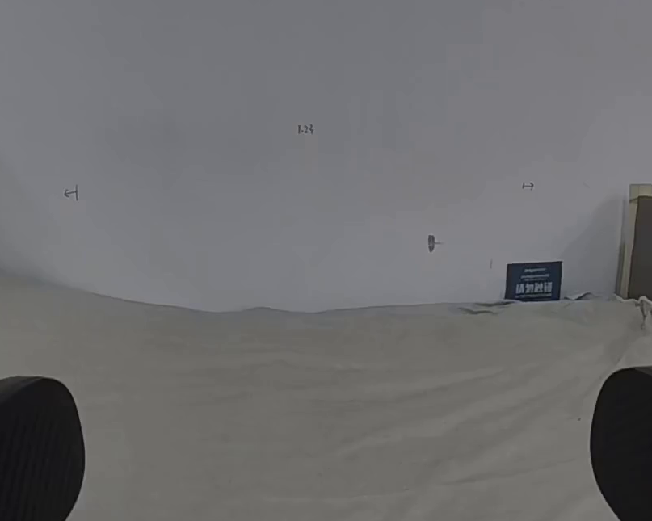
Query: Let me check the distance from pixel 565,97 to pixel 159,65. In cm, please. No need to be exact. Return JSON.
Result: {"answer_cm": 112}
Query: how far away is pixel 2,263 from the camera in this shot
In cm, please. No need to be exact. Return JSON.
Result: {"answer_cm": 118}
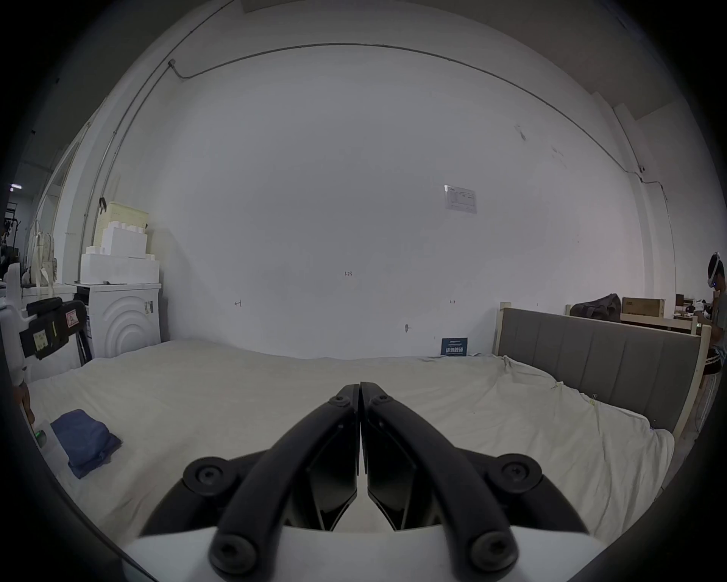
Query: Let me check the distance from pixel 260,248 to pixel 283,334. In cm, please. No need to be exact. Return JSON.
Result: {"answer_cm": 50}
Query: how far away is pixel 283,334 from the camera in this shot
In cm, please. No need to be exact. Return JSON.
Result: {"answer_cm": 114}
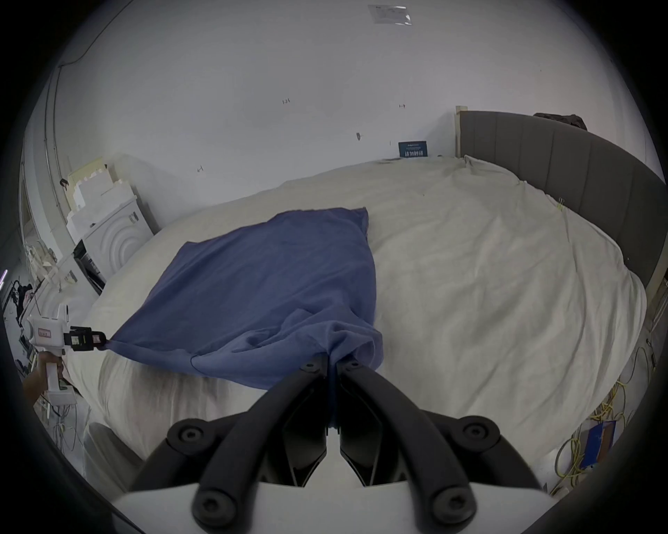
Query: Let me check the distance from pixel 396,176 to pixel 423,295. In cm, please. No need to be exact. Return JSON.
Result: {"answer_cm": 58}
Query: how far away is pixel 312,301 from the camera in this shot
In cm, please. No need to be exact. Return JSON.
Result: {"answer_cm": 27}
